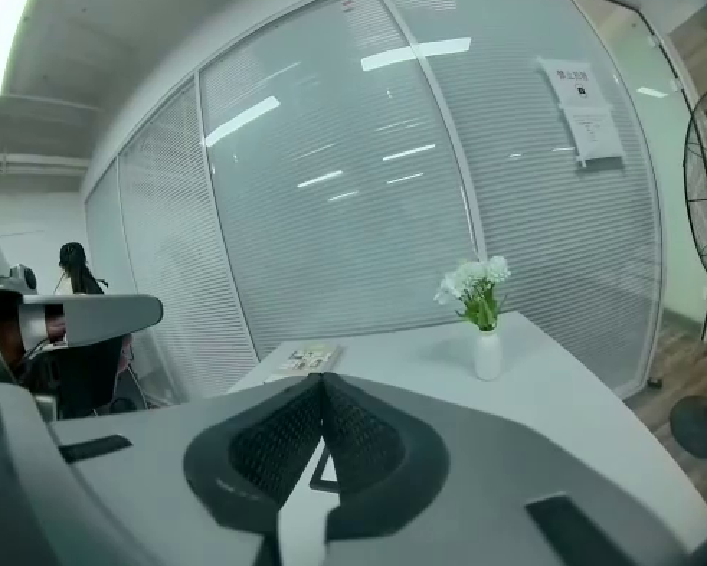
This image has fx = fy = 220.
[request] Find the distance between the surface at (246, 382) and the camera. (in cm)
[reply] About 67.3 cm
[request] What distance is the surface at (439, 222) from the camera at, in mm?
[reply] About 756 mm
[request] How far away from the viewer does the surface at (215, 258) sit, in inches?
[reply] About 38.2 in
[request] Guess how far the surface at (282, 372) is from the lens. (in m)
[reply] About 0.649 m
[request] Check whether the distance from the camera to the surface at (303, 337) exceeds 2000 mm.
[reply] No
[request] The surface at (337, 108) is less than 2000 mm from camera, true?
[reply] Yes
